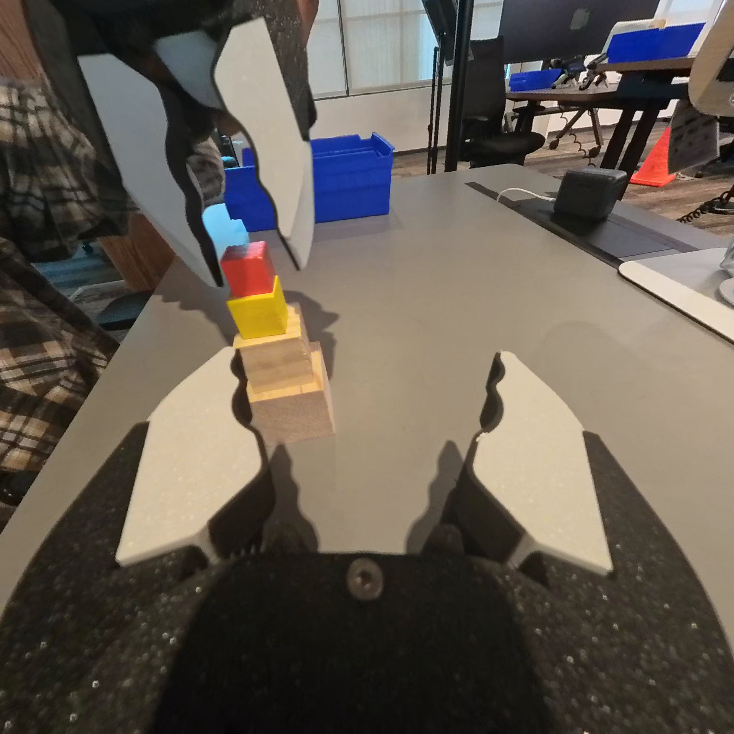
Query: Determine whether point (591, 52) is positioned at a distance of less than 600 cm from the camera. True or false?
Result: true
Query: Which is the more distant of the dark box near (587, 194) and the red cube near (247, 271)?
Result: dark box
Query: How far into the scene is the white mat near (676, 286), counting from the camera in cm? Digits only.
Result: 32.6
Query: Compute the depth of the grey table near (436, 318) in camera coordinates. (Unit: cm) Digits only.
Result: 32.6
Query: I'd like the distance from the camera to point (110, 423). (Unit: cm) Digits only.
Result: 25.5
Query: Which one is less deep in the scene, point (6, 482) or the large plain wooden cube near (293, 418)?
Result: large plain wooden cube near (293, 418)
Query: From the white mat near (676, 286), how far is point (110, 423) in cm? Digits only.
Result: 56.1
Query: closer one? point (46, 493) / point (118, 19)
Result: point (118, 19)
